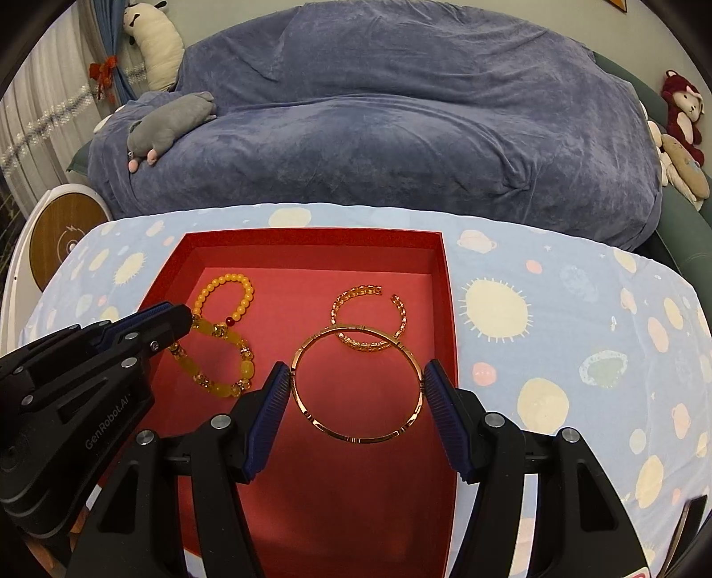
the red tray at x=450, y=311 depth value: 15.8 centimeters
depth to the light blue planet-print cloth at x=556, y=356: 18.0 centimeters
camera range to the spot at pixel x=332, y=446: 15.9 centimeters
